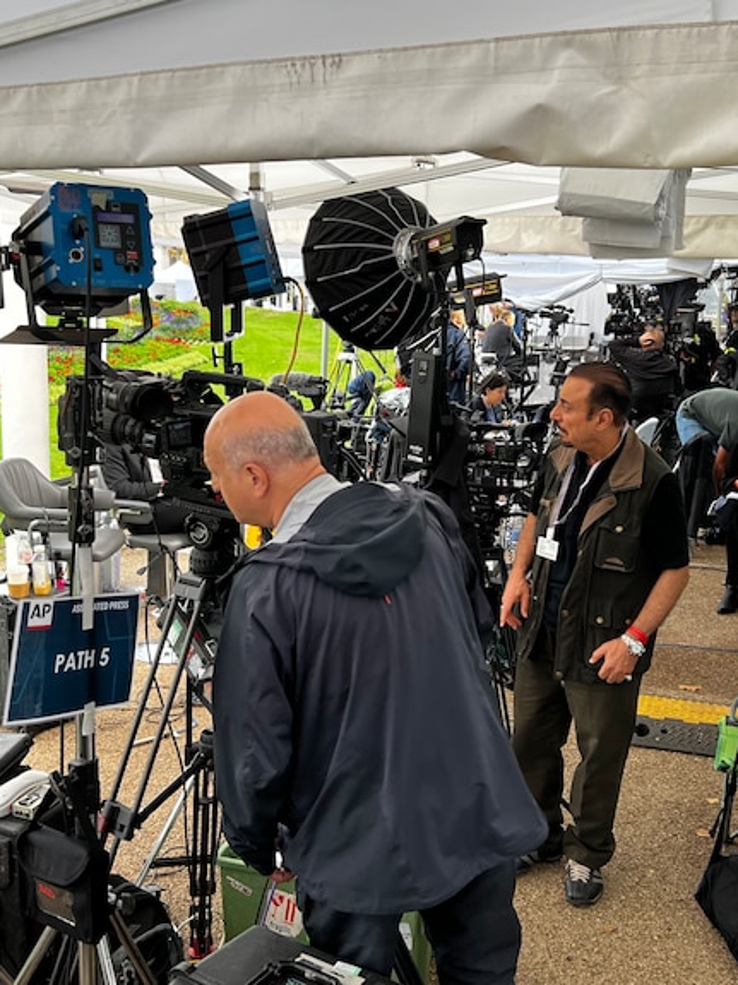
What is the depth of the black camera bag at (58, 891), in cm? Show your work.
Edges: (63, 831), (63, 932)
Actual size ≈ 20.9 cm
Size in the image = 932 - 831 = 101 px
Focal length ≈ 1030 px
Distance from the camera = focal length × actual size / size in the image = 1030 × 20.9 / 101 = 213.1 cm
